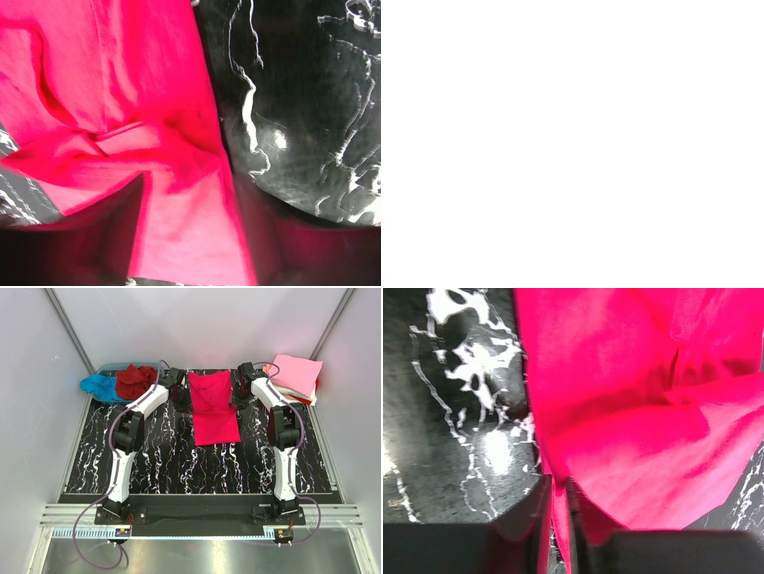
Gripper aimed at the cloth at (x=636, y=416), within 1 inch? True or false?
Answer:
false
Question for the scene: gripper goes 5 inches ahead in its facing direction — is the cloth at (x=636, y=416) still beyond it? True or false?
Answer:
false
